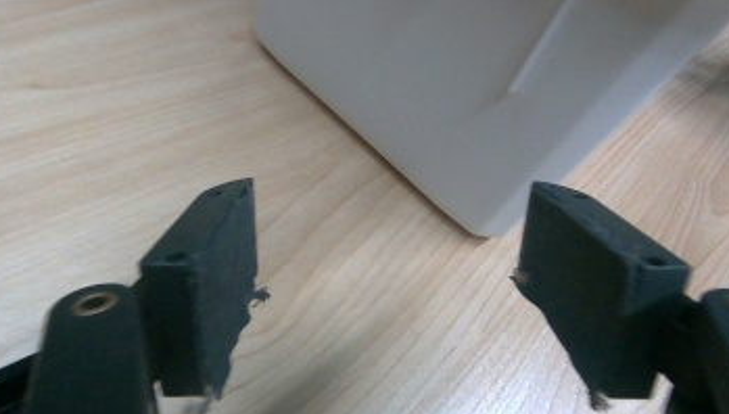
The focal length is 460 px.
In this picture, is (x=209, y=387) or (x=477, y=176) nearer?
(x=209, y=387)

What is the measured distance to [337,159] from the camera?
19.6 cm

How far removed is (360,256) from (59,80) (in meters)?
0.141

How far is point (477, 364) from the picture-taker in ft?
0.517

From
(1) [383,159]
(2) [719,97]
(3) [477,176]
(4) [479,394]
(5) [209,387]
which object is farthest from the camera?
(2) [719,97]

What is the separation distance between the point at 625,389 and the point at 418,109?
116mm

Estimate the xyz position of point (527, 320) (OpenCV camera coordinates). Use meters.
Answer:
(0.062, 0.043, 0.175)

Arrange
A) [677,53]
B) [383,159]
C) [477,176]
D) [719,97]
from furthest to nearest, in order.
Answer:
[719,97]
[383,159]
[477,176]
[677,53]

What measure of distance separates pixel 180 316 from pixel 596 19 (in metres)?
0.122

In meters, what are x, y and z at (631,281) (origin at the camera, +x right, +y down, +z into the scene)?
(0.041, 0.011, 0.071)

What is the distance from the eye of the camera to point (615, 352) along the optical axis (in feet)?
0.248

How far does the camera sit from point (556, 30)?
12.7cm

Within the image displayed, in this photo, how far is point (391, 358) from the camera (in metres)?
0.150

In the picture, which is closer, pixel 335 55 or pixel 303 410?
pixel 303 410

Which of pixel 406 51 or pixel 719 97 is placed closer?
pixel 406 51

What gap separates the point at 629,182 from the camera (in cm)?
24.6

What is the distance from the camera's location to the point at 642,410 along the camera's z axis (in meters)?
0.166

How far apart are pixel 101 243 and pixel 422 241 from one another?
116 millimetres

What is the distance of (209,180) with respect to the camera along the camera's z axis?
17.1 cm

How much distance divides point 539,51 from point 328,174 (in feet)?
0.305

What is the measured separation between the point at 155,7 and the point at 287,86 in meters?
0.081

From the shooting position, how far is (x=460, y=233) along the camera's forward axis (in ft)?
0.628

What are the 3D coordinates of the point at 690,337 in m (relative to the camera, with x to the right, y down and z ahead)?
(0.048, 0.019, 0.068)
